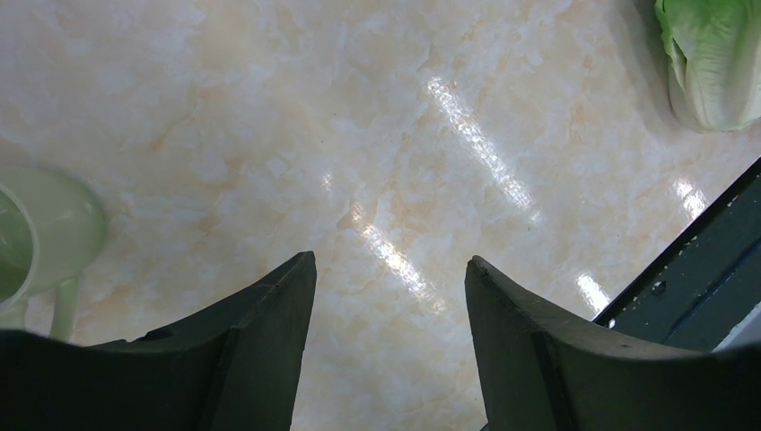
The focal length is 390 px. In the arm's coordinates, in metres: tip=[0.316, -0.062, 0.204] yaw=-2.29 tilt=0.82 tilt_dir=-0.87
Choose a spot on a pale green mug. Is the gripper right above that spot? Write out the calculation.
Pale green mug: at (51, 210)
Spot straight below the gripper: (351, 225)
Gap right in the picture ~ -0.185 m
Gap up in the picture ~ 0.017 m
Picture right, in the arm's axes = (cos(yaw), sin(yaw)) = (cos(-2.29), sin(-2.29)) = (-0.659, -0.752)
Picture up, in the arm's axes = (-sin(yaw), cos(yaw)) = (0.752, -0.659)
Move = gap right * picture right + gap up * picture up = -0.185 * (-0.659, -0.752) + 0.017 * (0.752, -0.659) = (0.135, 0.128) m
Goal = tip + move = (0.316, -0.062) + (0.135, 0.128) = (0.451, 0.066) m
Distance to move = sqrt(0.135**2 + 0.128**2) = 0.186 m
Lined up (within 0.02 m)? 0.186 >= 0.02, so no
